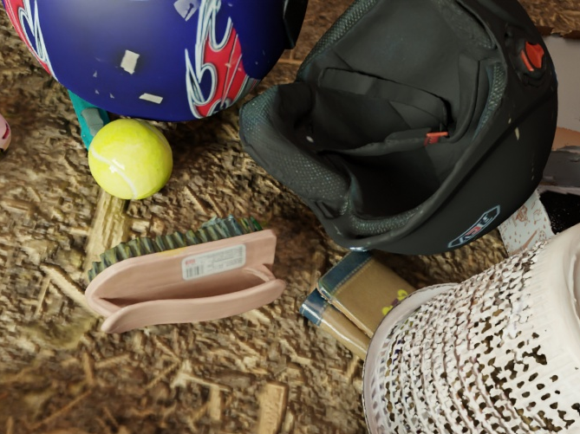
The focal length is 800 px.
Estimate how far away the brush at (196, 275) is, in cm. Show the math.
Edge pixels: (85, 298), (275, 251)
Actual size across the view ≈ 14.9 cm
Size in the image = sqrt((275 - 85)^2 + (298 - 251)^2) = 196 px
Depth = focal length * actual size / size in the image = 800 * 14.9 / 196 = 60.8 cm
